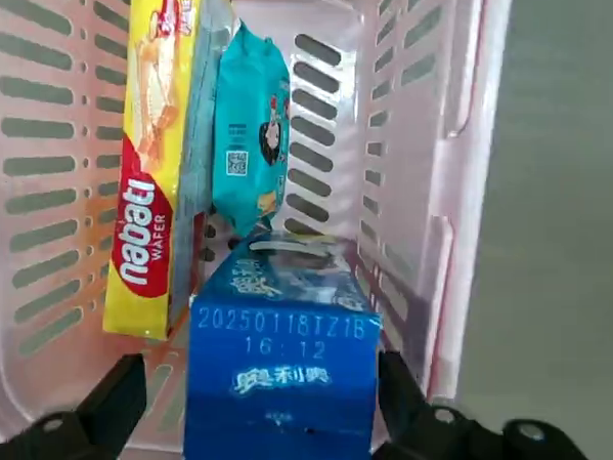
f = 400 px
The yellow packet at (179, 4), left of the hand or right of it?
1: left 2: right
1

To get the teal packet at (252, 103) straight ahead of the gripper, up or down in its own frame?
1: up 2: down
1

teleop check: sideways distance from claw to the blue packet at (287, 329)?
0.9 centimeters right

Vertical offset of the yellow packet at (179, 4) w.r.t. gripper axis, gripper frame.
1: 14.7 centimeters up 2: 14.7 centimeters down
1

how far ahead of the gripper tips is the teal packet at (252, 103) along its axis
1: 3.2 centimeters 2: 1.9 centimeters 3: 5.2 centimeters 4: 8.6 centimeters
4

